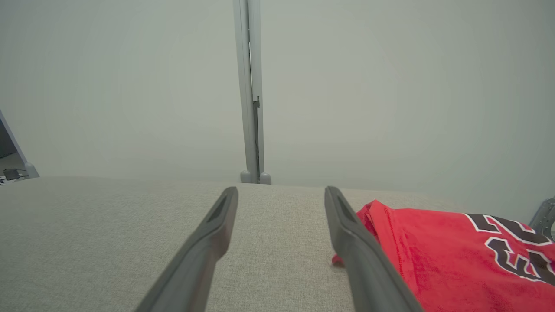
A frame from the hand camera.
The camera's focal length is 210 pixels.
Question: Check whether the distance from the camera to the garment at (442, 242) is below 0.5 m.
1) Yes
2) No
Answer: 1) Yes

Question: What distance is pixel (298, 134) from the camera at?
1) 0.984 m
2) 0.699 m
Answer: 2) 0.699 m

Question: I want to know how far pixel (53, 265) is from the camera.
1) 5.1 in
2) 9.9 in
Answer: 2) 9.9 in

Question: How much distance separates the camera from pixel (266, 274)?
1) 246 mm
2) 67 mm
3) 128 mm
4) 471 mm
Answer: 1) 246 mm

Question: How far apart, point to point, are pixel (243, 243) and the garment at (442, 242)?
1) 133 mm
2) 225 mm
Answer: 2) 225 mm

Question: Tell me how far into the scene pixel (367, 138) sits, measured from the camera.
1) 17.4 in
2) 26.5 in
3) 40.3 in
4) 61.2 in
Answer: 2) 26.5 in

